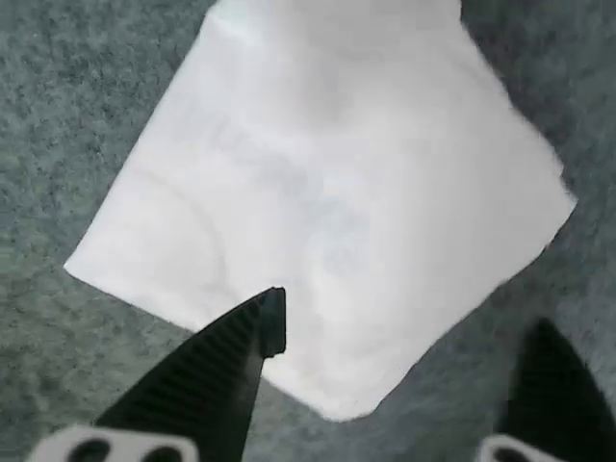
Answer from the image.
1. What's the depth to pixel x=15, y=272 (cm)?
~21.7 cm.
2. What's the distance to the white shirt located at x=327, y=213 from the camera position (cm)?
~19.5 cm.
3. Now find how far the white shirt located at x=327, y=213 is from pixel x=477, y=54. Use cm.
~8.8 cm.
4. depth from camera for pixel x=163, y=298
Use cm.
~21.9 cm.
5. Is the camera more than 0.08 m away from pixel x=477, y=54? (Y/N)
Y.
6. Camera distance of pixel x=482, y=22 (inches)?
~6.5 in.
